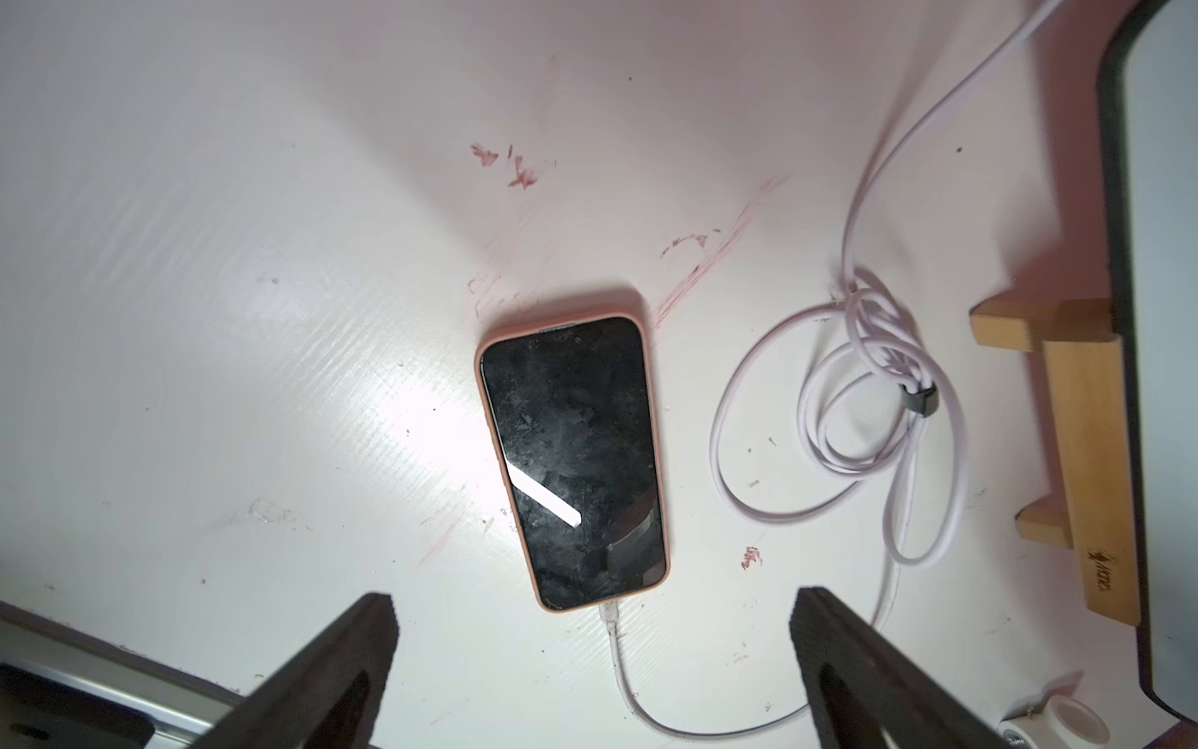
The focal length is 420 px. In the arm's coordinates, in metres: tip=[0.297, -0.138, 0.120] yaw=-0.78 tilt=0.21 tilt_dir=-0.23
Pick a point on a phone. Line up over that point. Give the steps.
Phone: pixel (563, 376)
Going straight down, the gripper lands at: (554, 410)
Offset right in the image ~ 0.005 m
Offset up in the image ~ 0.015 m
Image right, in the arm's axes = (cos(yaw), sin(yaw)) = (cos(-0.78), sin(-0.78)) = (0.711, -0.703)
Image up, in the arm's axes = (-sin(yaw), cos(yaw)) = (0.703, 0.711)
Move = offset right * image right + offset up * image up = 0.005 * (0.711, -0.703) + 0.015 * (0.703, 0.711) = (0.014, 0.007) m
Target = tip + move = (0.297, -0.138) + (0.014, 0.007) = (0.311, -0.131) m
Length of the move = sqrt(0.014**2 + 0.007**2) = 0.016 m
Already lined up (within 0.02 m)? 0.016 < 0.02, so yes
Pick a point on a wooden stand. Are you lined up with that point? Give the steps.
Wooden stand: pixel (1067, 331)
Going straight down, the gripper lands at: (554, 410)
Offset right in the image ~ 0.208 m
Offset up in the image ~ 0.034 m
Image right, in the arm's axes = (cos(yaw), sin(yaw)) = (cos(-0.78), sin(-0.78)) = (0.711, -0.703)
Image up, in the arm's axes = (-sin(yaw), cos(yaw)) = (0.703, 0.711)
Move = offset right * image right + offset up * image up = 0.208 * (0.711, -0.703) + 0.034 * (0.703, 0.711) = (0.172, -0.122) m
Target = tip + move = (0.297, -0.138) + (0.172, -0.122) = (0.469, -0.260) m
Length of the move = sqrt(0.172**2 + (-0.122)**2) = 0.211 m
Lined up (within 0.02 m)? 0.211 >= 0.02, so no
